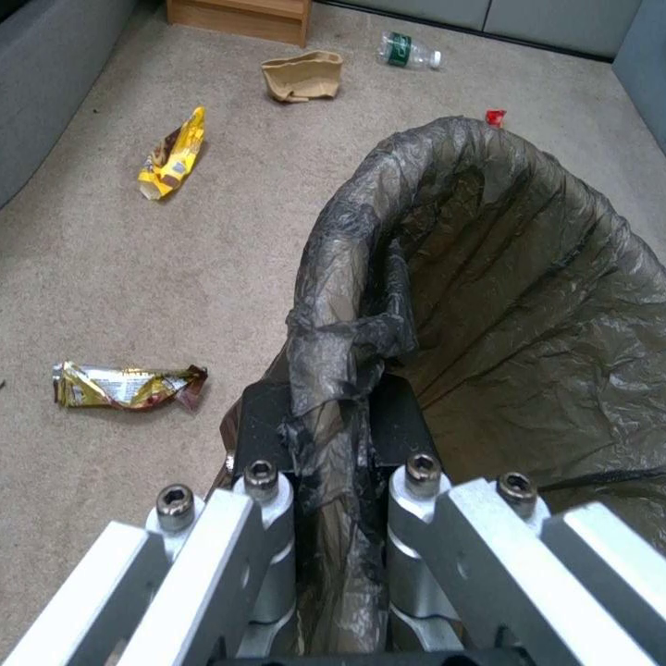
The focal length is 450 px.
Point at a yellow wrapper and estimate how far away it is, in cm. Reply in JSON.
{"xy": [174, 158], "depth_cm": 83.5}
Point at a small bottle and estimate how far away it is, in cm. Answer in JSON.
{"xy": [408, 50], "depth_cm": 118.7}
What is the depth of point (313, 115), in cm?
102.1
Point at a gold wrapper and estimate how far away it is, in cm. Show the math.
Location: (128, 386)
Edges: (52, 384), (201, 389)
Apparent size = sqrt((201 - 52)^2 + (389 - 384)^2) = 149 px
Physical size: about 18.0 cm
Distance = focal length * physical size / apparent size = 450 * 18.0 / 149 = 54.4 cm
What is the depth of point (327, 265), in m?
0.14
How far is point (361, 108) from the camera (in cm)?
106.0
